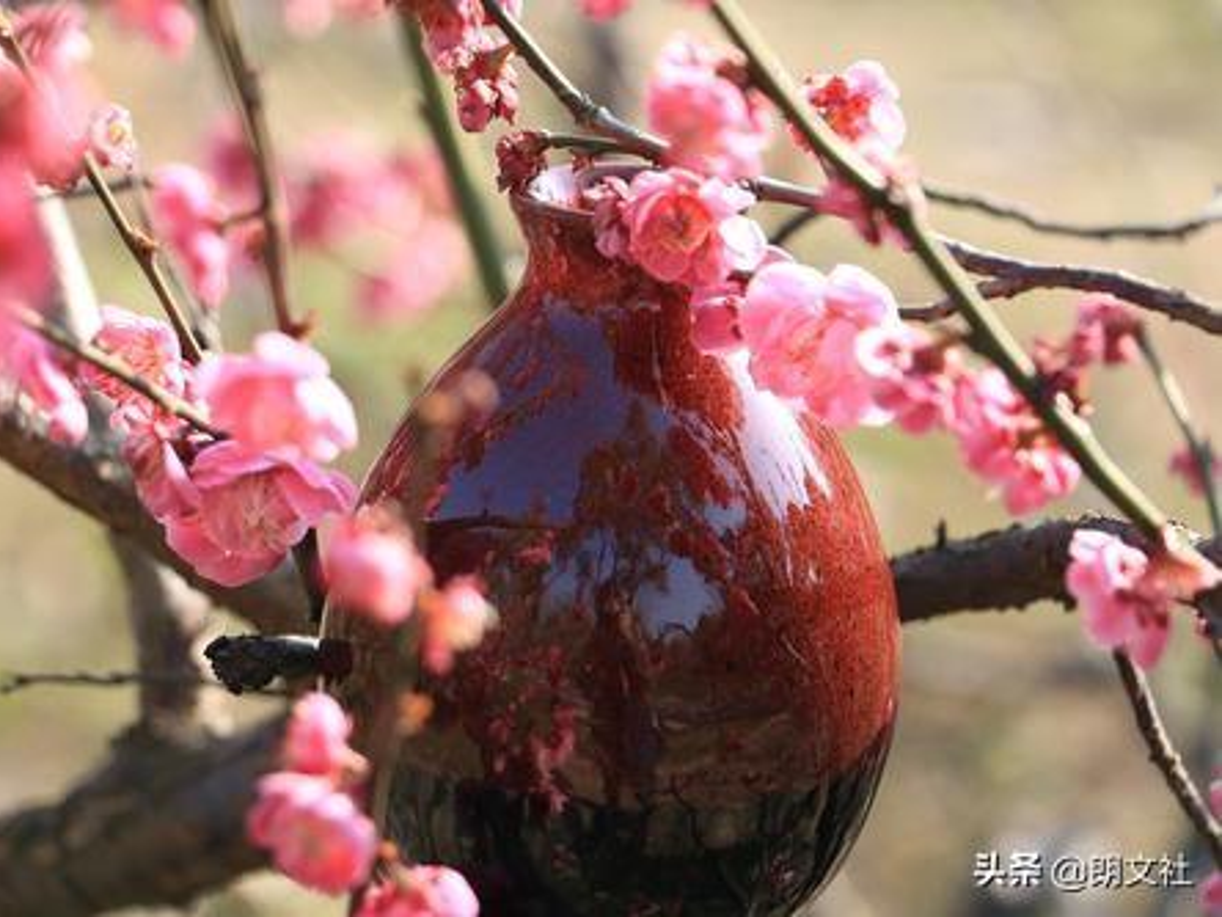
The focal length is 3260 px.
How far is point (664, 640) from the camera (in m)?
0.453
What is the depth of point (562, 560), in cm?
45.5
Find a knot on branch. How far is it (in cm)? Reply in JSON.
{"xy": [276, 659], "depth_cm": 46.7}
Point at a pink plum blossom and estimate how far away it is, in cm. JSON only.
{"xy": [251, 510], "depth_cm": 44.7}
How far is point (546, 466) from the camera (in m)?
0.460
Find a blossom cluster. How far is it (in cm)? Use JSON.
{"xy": [849, 334], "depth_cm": 44.5}
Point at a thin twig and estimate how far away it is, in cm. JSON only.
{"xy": [105, 196], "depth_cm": 46.4}
